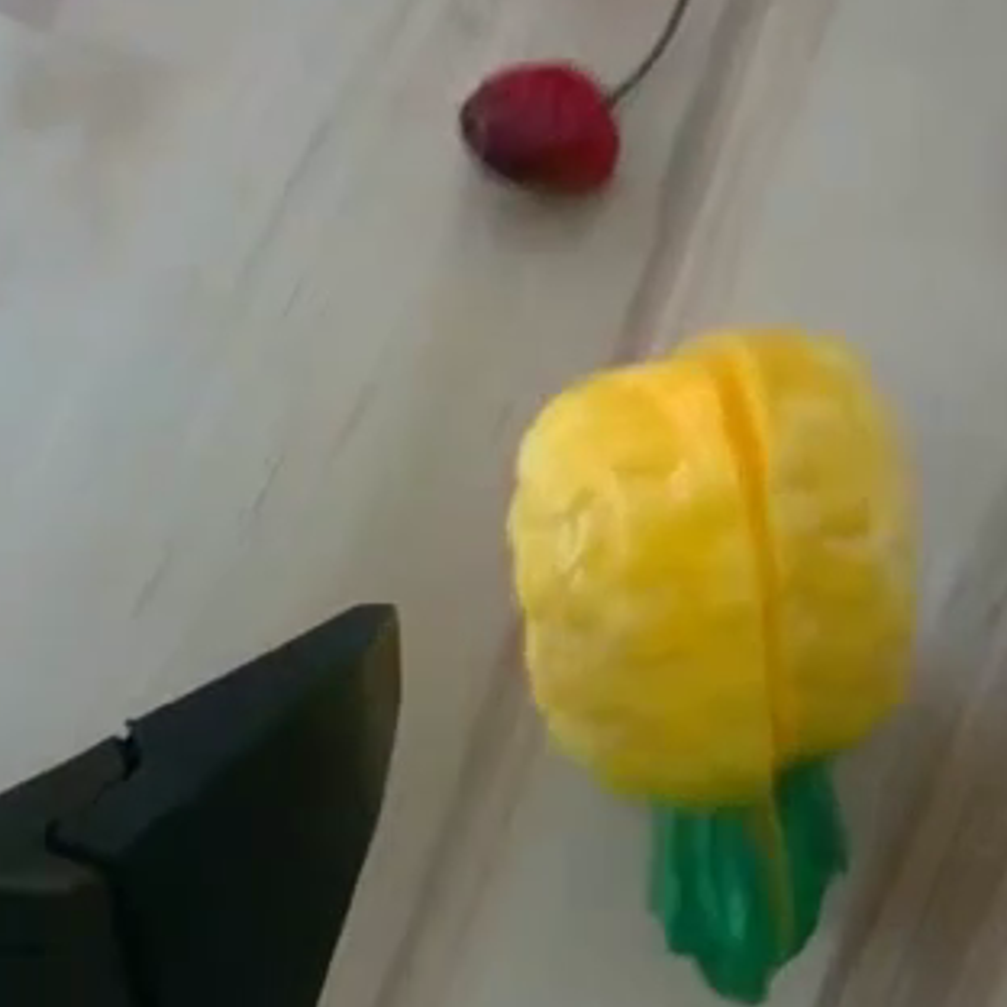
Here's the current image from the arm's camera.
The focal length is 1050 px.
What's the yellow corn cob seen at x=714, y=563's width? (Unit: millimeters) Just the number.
44
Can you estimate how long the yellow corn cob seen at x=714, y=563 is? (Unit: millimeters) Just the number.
77
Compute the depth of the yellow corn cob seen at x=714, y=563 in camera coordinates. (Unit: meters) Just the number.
0.11
